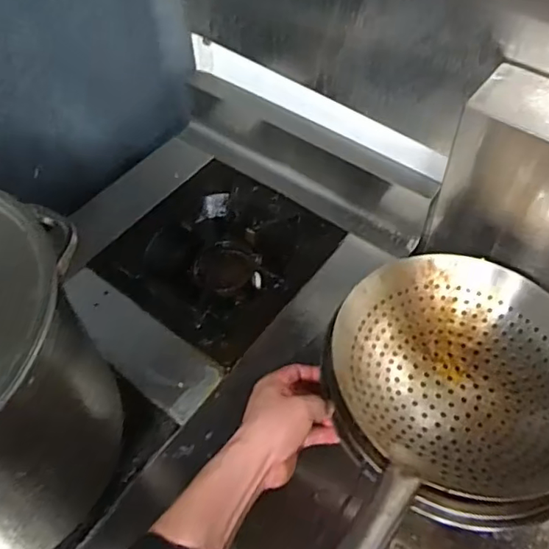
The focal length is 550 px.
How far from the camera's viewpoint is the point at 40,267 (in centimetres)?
46.7

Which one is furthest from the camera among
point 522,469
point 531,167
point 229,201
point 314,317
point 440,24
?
point 229,201

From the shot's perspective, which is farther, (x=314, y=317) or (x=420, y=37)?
(x=314, y=317)

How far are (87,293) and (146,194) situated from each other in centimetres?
20.7

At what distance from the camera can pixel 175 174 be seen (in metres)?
0.971

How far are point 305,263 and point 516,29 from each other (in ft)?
1.467

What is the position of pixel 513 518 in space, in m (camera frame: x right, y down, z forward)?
(0.213, 0.216, 0.506)

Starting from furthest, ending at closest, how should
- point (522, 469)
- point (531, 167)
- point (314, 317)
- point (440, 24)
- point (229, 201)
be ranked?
1. point (229, 201)
2. point (314, 317)
3. point (531, 167)
4. point (440, 24)
5. point (522, 469)

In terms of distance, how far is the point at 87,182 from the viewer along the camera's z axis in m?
0.997

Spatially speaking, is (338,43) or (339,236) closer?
(338,43)

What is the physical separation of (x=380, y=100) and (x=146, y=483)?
600mm

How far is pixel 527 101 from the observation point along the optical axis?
1.861 ft

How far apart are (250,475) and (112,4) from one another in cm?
77.8

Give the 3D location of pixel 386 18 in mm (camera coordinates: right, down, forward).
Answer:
(146, -332, 679)

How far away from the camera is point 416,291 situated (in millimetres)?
668

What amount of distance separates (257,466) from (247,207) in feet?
1.750

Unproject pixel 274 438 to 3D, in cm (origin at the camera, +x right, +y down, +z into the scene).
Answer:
(0.1, 14.6, 51.0)

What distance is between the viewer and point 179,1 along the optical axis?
36.57 inches

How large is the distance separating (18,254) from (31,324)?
0.065 metres

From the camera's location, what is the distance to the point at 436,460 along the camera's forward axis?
0.563m

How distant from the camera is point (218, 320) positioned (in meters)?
0.817

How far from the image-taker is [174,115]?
1056 mm
